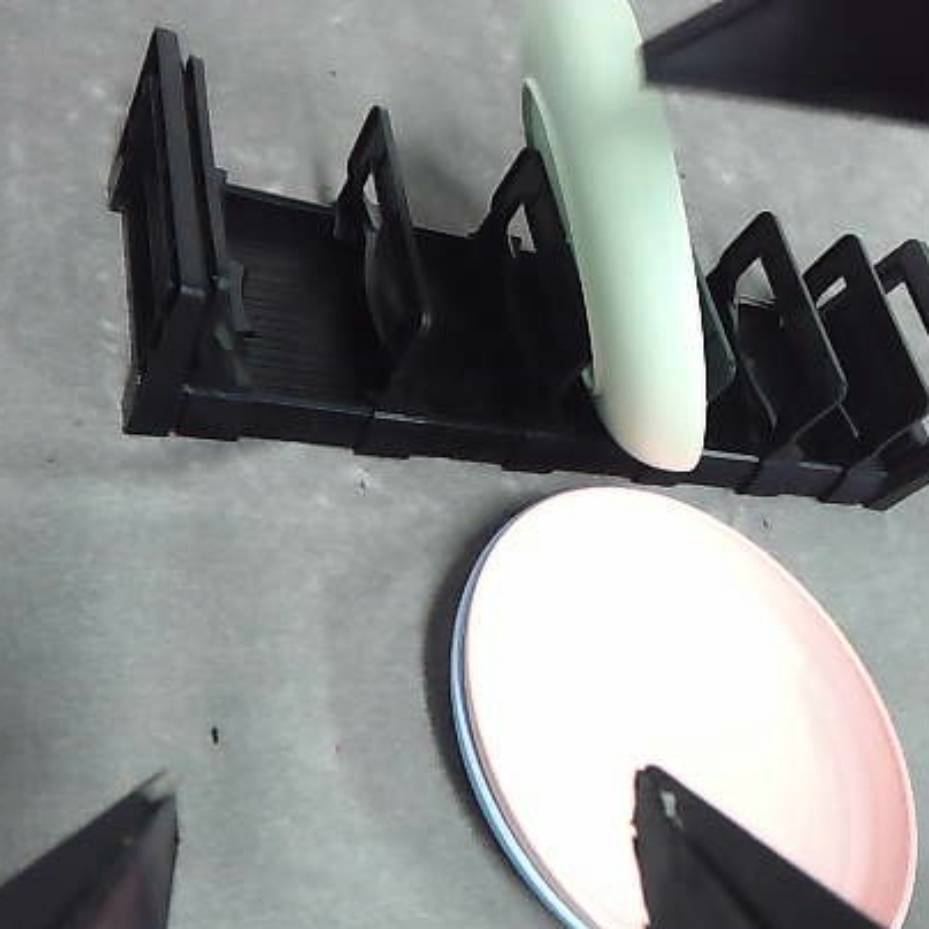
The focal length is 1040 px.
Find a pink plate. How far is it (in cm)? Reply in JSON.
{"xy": [691, 693], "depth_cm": 43.6}
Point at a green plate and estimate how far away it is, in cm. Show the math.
Pixel: (622, 256)
Endpoints: (571, 244), (685, 215)
Apparent size = √((685 - 571)² + (244 - 215)²) = 118 px
Physical size ≈ 4.0 cm
Distance = focal length · physical size / apparent size = 1040 · 4.0 / 118 = 35.3 cm
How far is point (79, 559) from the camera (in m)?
0.34
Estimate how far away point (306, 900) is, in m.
0.33
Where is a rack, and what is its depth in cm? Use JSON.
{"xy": [279, 323], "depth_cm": 42.0}
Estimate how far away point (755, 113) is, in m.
0.69
